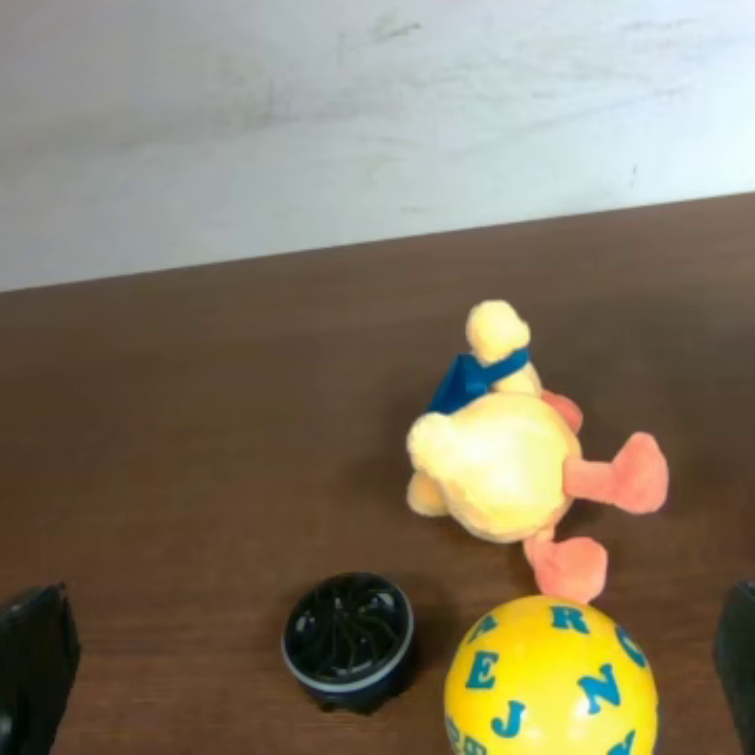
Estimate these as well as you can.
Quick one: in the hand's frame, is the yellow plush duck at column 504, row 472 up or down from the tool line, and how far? The TCP, moving up or down in the gripper's own frame to center on the yellow plush duck at column 504, row 472, needs to go 0.088 m down.
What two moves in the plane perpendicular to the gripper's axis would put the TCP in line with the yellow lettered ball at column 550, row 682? It's 0.046 m to the right and 0.101 m down in the gripper's frame.
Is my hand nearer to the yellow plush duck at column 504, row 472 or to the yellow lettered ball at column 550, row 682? I'd say the yellow lettered ball.
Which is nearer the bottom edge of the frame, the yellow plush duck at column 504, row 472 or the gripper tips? The gripper tips are nearer the bottom of the frame than the yellow plush duck at column 504, row 472.
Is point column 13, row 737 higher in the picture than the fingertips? No.
